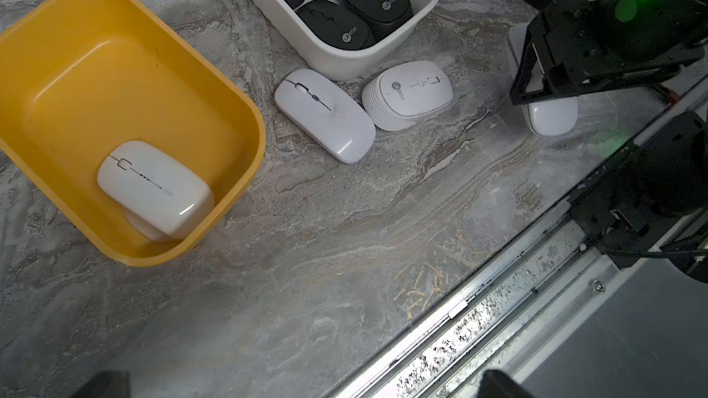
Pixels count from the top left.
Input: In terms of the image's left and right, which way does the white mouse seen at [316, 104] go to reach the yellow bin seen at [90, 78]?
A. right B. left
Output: B
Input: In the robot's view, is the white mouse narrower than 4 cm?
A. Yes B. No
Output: B
